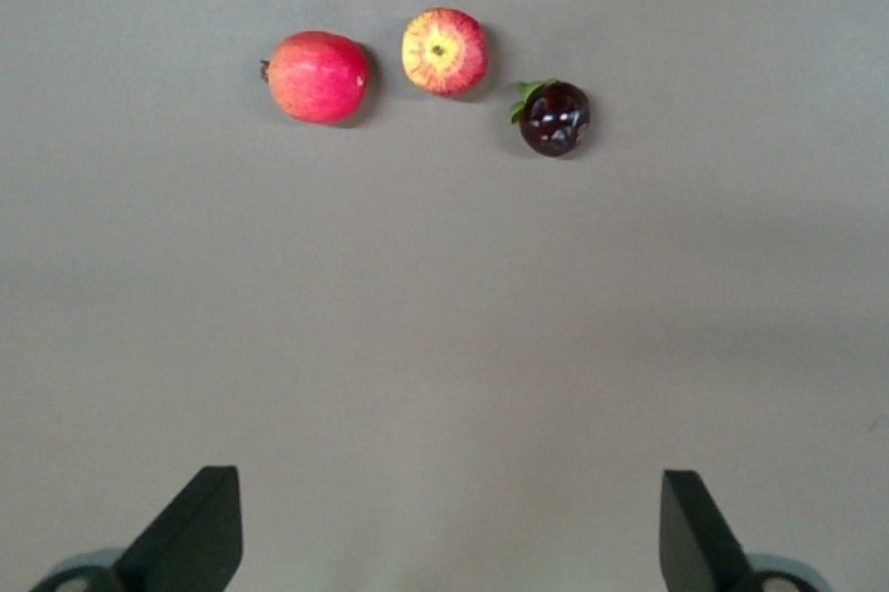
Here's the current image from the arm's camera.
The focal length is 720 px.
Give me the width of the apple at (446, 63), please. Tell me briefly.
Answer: Best guess: 6.6 centimeters.
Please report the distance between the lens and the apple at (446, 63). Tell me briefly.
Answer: 55.5 centimeters.
